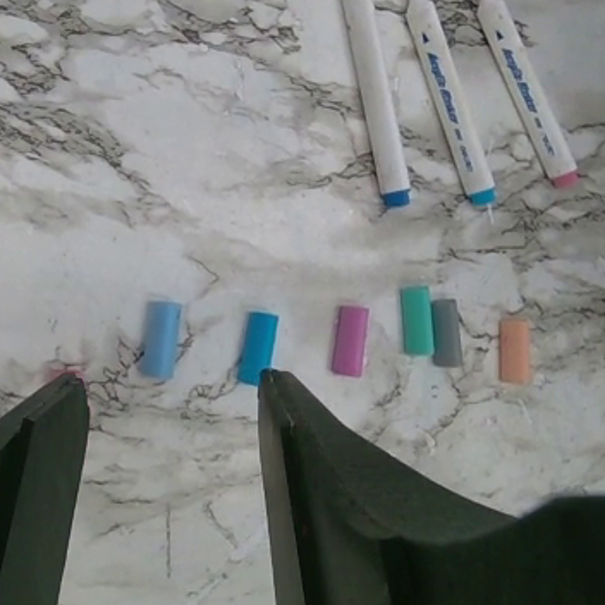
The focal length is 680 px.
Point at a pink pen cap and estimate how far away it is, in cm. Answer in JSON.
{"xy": [353, 327], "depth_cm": 29.3}
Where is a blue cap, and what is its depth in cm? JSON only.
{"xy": [260, 336], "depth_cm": 28.0}
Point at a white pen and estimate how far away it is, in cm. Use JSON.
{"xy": [360, 9], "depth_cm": 28.3}
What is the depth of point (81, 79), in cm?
25.9
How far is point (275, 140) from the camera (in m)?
0.284
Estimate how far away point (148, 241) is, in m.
0.271
